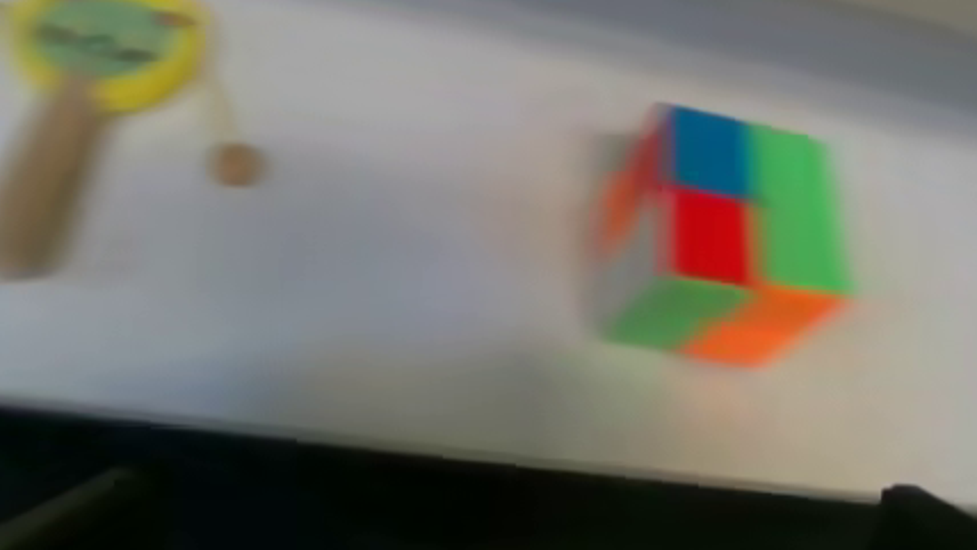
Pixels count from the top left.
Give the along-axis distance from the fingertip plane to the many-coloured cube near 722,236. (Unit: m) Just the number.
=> 0.094
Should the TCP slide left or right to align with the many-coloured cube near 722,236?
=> right
